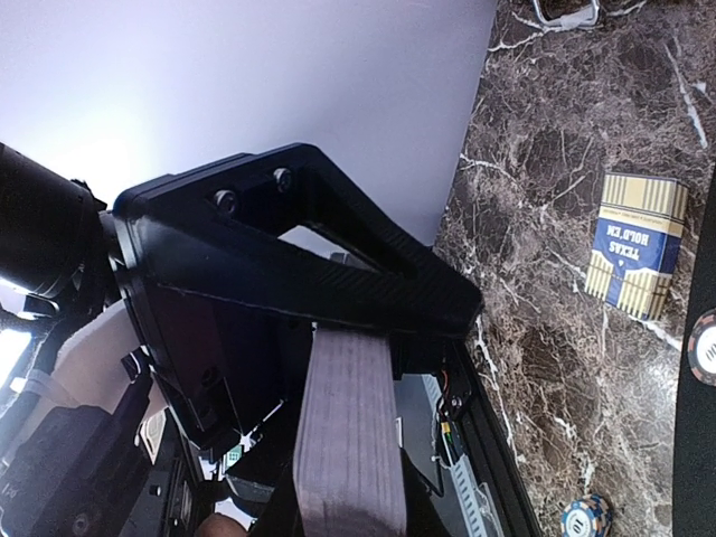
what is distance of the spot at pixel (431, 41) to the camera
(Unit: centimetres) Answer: 47.3 cm
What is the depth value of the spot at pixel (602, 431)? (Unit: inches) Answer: 8.8 in
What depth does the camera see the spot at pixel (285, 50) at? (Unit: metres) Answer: 0.470 m
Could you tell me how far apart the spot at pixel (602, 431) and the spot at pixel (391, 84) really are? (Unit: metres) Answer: 0.493 m
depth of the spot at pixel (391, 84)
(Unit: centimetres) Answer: 50.4 cm
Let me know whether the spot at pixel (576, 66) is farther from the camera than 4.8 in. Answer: Yes
